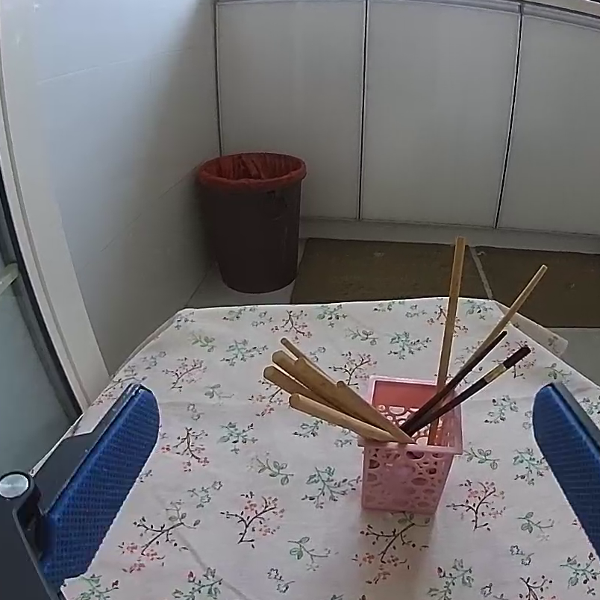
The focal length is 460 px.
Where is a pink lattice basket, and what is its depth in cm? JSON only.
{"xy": [400, 475], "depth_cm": 33.4}
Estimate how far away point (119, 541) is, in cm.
31.0
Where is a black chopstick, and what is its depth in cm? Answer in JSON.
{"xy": [416, 418], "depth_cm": 37.2}
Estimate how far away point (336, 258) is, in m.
1.30
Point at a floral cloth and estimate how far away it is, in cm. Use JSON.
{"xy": [242, 593], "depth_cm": 28.5}
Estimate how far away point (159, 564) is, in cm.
29.7
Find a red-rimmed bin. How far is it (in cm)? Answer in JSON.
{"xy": [251, 195], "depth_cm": 100.2}
